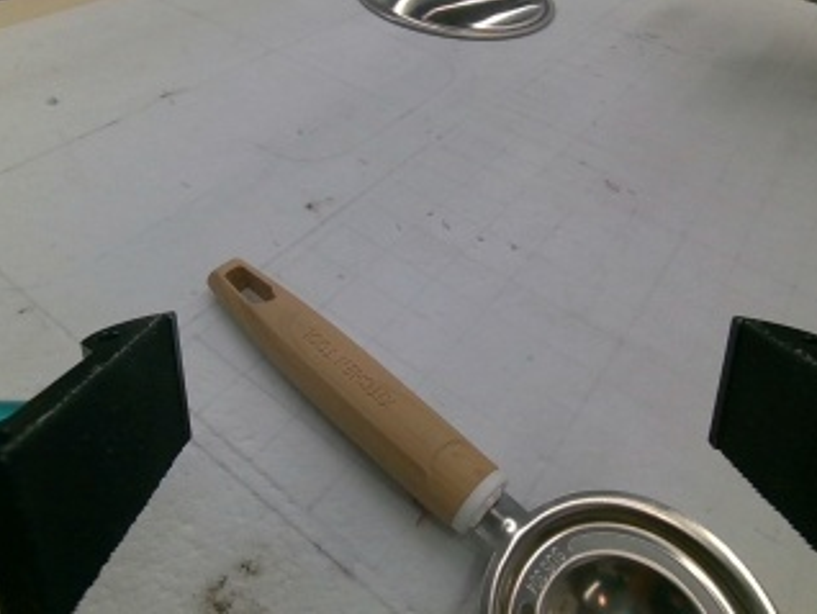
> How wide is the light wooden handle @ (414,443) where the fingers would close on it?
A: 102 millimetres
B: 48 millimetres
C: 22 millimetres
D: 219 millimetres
C
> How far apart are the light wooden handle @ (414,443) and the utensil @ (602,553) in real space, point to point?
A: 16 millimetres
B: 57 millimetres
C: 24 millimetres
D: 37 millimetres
B
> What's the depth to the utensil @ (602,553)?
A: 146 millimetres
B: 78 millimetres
A
